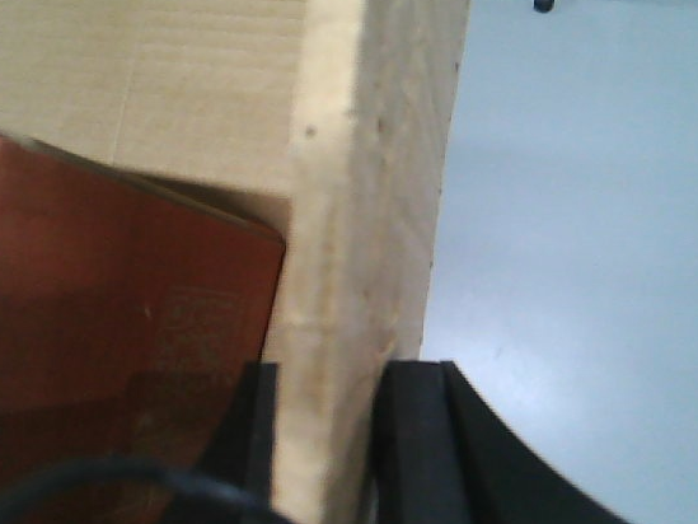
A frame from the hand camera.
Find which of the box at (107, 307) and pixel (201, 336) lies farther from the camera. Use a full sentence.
Depth comparison of the box at (107, 307) and pixel (201, 336): the farther is pixel (201, 336).

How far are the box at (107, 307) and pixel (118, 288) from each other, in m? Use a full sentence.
The box at (107, 307) and pixel (118, 288) sit about 0.006 meters from each other.

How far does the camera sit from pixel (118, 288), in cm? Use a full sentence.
The z-distance from the camera to pixel (118, 288) is 18.4 centimeters.

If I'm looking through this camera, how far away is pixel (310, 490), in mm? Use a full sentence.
Relative to the camera, pixel (310, 490) sits at a depth of 80 millimeters.

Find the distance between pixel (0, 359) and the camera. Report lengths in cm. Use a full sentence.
The range from the camera to pixel (0, 359) is 15.2 centimeters.

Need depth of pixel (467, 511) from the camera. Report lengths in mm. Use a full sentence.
Pixel (467, 511) lies at roughly 81 millimeters from the camera.

